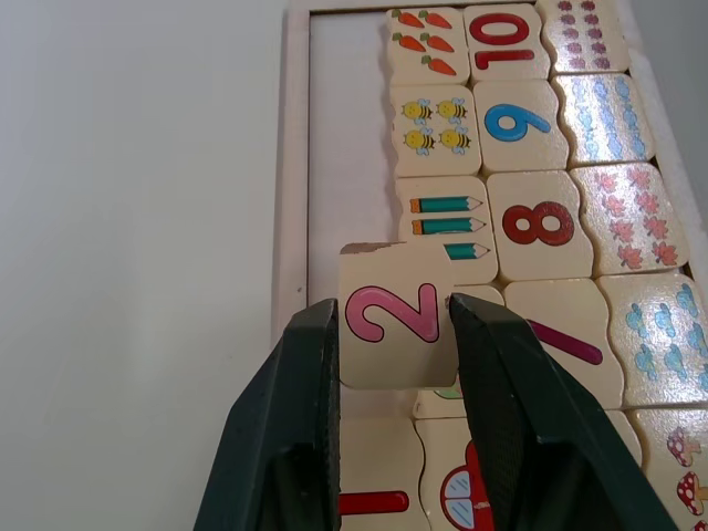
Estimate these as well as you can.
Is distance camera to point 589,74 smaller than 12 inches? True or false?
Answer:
true
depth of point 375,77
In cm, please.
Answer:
16 centimeters
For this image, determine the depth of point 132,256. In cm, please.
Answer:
14 centimeters
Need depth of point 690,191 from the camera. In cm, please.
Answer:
14 centimeters
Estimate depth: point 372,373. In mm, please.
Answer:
95 millimeters
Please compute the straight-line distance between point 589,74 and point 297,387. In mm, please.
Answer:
150 millimeters
